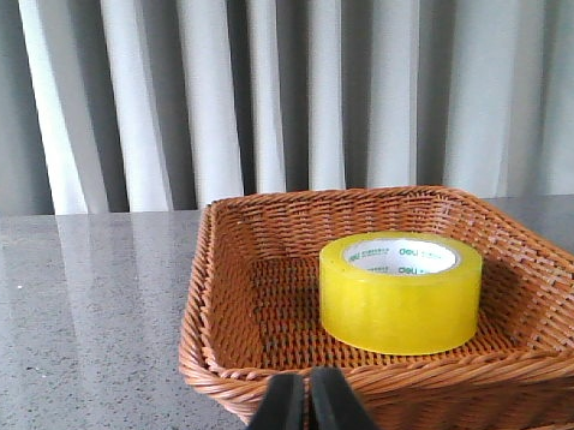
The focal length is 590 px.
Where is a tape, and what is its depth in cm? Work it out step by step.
Position in the image: (400, 291)
Edge pixels: (320, 293), (478, 293)
Span in the image = 478 - 320 = 158 px
Actual span ≈ 10.4 cm
Distance = focal length · actual span / span in the image = 590 · 10.4 / 158 = 38.8 cm
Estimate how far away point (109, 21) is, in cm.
67.1
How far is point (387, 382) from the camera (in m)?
0.242
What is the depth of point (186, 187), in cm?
78.3
